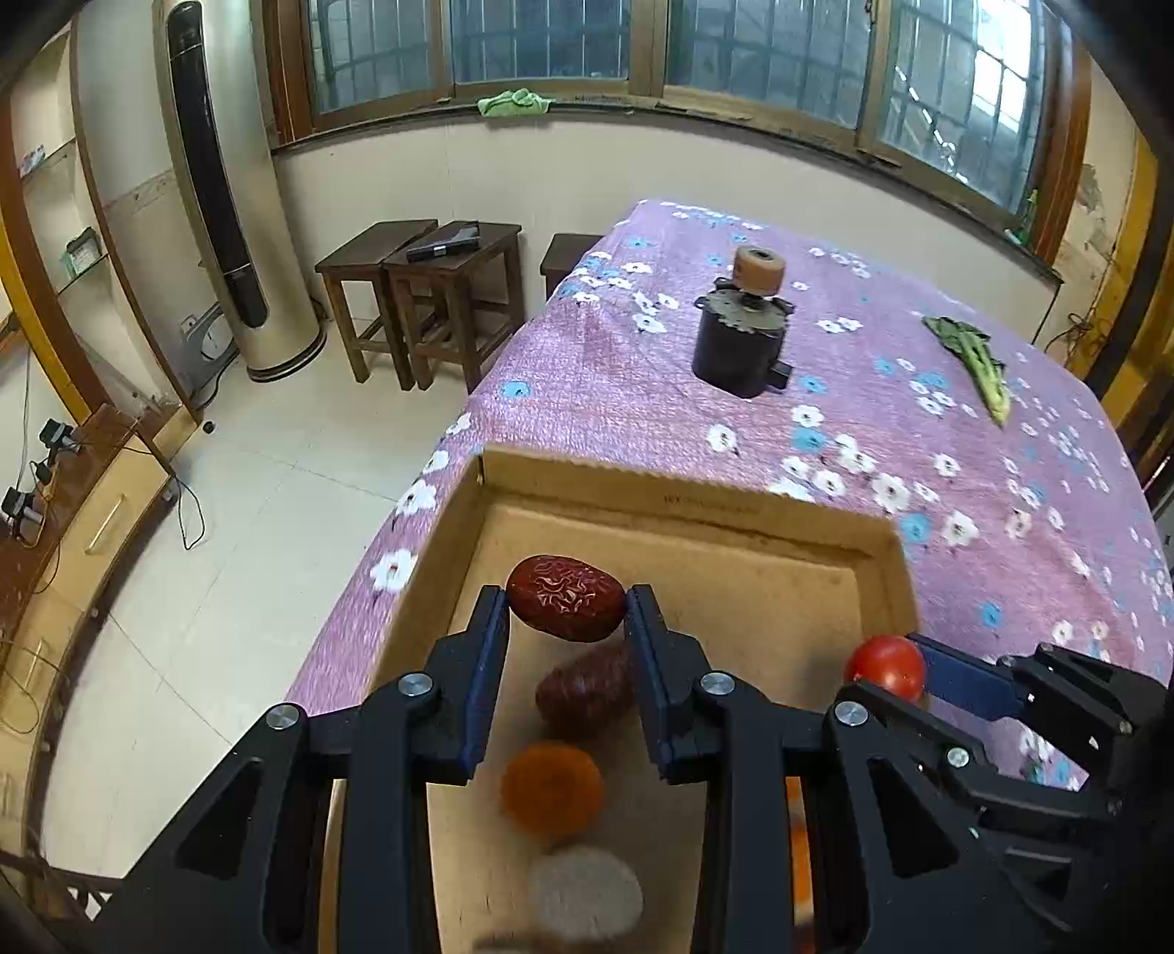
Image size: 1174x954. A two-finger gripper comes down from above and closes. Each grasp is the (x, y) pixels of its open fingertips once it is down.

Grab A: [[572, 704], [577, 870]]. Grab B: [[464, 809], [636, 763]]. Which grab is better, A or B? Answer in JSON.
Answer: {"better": "B", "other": "blocked"}

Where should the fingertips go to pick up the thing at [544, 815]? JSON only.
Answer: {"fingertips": [[485, 793], [616, 780]]}

